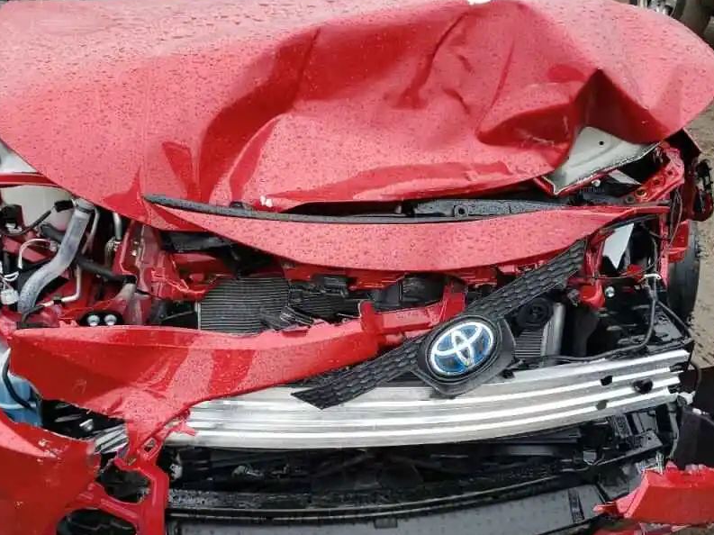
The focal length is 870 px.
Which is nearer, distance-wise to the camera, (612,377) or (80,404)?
(80,404)

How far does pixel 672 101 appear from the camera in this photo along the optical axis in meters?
2.21

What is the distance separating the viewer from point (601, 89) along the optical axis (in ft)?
7.16

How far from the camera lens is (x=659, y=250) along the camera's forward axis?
226 centimetres

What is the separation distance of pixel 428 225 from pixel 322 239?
233 millimetres

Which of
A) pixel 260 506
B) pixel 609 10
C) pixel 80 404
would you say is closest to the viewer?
pixel 80 404

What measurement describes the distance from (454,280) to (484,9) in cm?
77

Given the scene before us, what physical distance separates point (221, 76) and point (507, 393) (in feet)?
3.24

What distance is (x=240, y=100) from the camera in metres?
2.04

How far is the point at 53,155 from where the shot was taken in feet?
6.15

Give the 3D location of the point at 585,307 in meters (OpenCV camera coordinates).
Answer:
(0.57, 0.10, 2.21)

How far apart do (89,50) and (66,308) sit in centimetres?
64

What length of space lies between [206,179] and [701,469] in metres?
1.30

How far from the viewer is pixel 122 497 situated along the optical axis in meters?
2.06

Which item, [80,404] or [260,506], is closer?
[80,404]

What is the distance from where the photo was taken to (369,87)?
7.10ft

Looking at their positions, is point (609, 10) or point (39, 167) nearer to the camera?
point (39, 167)

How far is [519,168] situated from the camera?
2071 mm

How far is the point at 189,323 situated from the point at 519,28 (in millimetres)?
1114

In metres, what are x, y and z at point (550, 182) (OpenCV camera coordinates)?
(0.46, -0.20, 2.13)

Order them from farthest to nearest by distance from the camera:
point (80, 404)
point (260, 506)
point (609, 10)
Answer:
point (609, 10)
point (260, 506)
point (80, 404)

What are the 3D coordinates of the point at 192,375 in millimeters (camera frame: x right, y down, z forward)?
(-329, 215, 1723)

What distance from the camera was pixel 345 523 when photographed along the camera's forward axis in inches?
82.3
